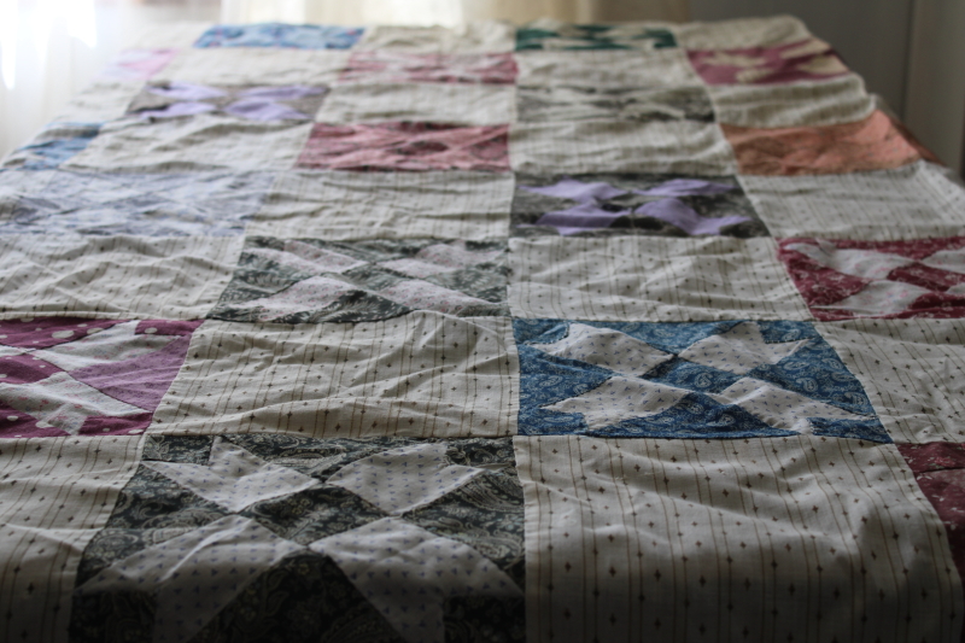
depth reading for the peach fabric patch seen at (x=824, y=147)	120.2 cm
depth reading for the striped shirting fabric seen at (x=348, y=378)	82.8 cm
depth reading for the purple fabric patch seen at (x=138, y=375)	82.7 cm
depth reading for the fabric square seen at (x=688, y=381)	82.5 cm
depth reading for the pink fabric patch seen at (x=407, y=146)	120.1 cm
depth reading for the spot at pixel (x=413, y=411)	78.9 cm
